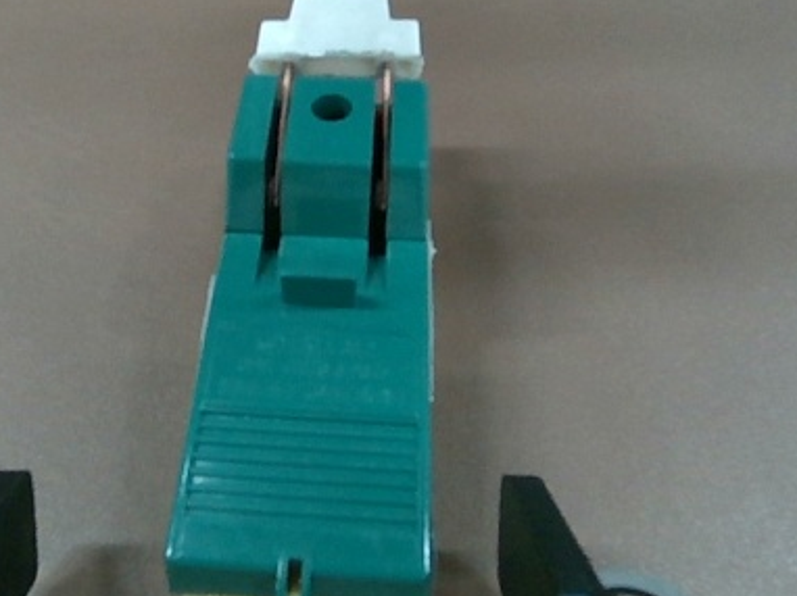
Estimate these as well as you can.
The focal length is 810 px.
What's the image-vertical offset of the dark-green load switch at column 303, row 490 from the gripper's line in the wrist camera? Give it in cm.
A correction of 1.9 centimetres up.

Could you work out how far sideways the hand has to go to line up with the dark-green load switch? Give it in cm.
0.8 centimetres to the right to line up with the dark-green load switch.

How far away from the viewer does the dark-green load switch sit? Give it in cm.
Estimated at 13.5 centimetres.

